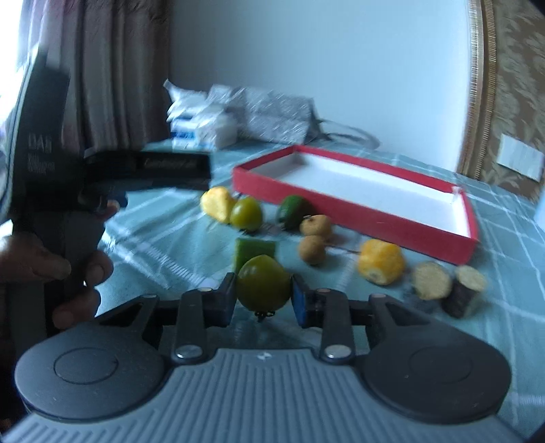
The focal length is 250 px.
which farther the point at (124, 30) vs the point at (418, 39): The point at (124, 30).
the point at (157, 111) distance from lens: 42.9 inches.
the point at (336, 179) distance from lens: 15.9 inches.
distance from camera to the point at (318, 6): 24.8 inches.
the point at (161, 283) depth: 7.7 inches.
the point at (99, 185)–the point at (336, 179) distance: 14.1 inches.
